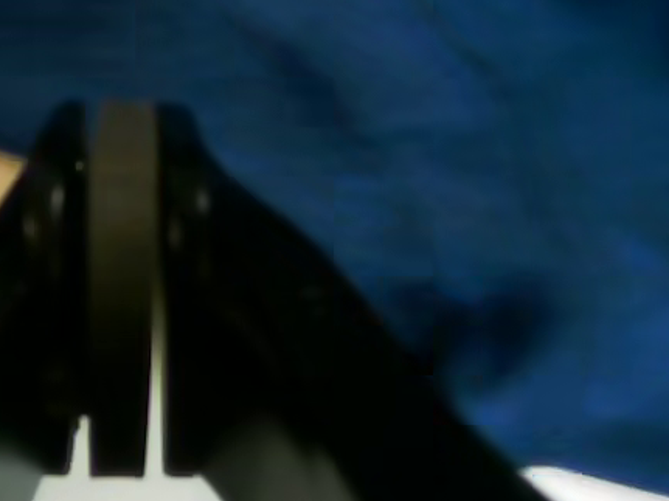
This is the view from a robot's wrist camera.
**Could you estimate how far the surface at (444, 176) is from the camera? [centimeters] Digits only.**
13.0

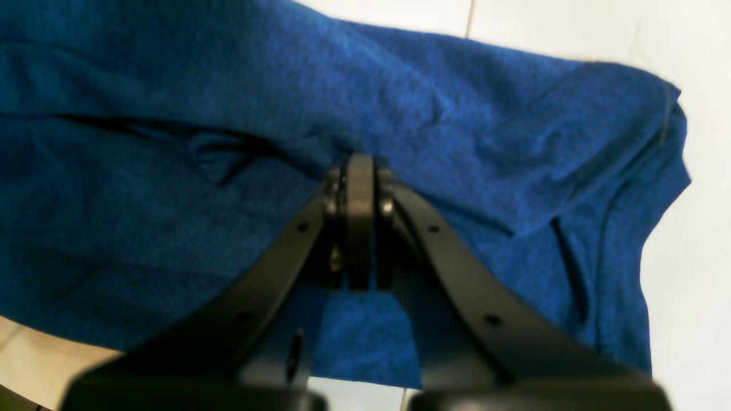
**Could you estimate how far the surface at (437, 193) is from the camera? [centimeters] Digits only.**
13.7

